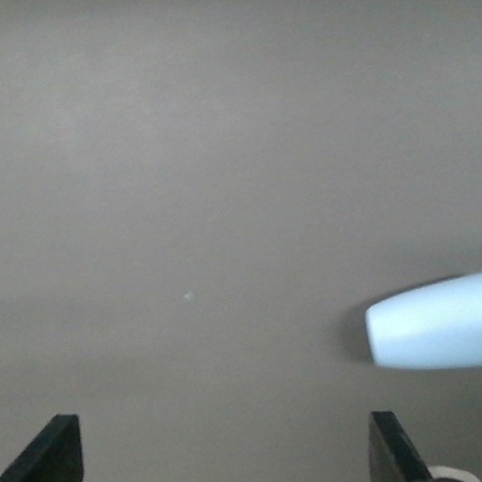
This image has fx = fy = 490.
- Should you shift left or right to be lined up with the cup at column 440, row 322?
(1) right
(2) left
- (1)
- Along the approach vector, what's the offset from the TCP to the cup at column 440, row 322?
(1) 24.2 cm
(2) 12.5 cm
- (1)
